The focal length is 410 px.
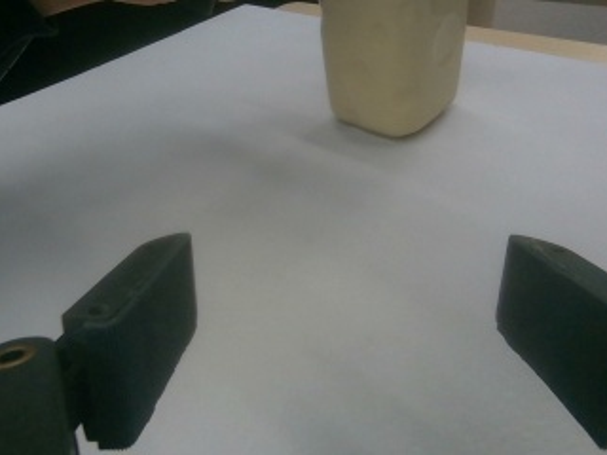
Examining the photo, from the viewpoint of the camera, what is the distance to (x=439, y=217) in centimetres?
24.7

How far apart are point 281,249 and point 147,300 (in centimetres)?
17.0

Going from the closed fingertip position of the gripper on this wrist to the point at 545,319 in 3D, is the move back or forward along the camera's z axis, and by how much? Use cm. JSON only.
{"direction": "back", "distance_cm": 2.9}

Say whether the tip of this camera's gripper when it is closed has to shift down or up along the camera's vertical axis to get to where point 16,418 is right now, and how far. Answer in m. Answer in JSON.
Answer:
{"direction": "down", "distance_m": 0.016}

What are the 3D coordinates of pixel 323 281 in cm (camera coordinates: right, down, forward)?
(1.1, 2.9, 22.3)

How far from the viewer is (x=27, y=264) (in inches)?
10.45

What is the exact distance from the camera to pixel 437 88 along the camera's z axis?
293mm

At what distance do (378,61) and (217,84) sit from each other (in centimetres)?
21.2

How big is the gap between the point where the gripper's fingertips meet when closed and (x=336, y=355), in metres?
0.095

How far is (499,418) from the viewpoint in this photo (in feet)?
0.527

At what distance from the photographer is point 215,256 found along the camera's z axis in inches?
9.74

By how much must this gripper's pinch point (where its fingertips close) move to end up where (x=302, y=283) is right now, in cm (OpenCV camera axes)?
(-1.1, 2.4, 11.2)

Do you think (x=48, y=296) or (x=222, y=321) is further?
(x=48, y=296)

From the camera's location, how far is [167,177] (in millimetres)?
316

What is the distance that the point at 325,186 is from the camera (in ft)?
0.927

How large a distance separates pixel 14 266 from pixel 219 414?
0.597 ft

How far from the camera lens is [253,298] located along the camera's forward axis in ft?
0.725

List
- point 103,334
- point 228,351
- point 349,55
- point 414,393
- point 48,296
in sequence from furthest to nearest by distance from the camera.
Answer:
point 349,55 → point 48,296 → point 228,351 → point 414,393 → point 103,334

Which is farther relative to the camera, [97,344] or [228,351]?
[228,351]

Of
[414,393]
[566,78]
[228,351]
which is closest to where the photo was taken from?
[414,393]

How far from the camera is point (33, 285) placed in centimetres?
25.1

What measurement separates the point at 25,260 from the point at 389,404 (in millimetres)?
243

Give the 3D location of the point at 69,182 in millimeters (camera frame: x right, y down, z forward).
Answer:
(-187, -36, 329)

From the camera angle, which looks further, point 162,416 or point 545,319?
point 162,416

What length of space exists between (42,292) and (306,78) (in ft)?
0.972

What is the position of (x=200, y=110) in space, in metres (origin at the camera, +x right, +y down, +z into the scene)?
(-0.097, -0.110, 0.389)

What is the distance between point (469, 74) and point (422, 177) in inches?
6.35
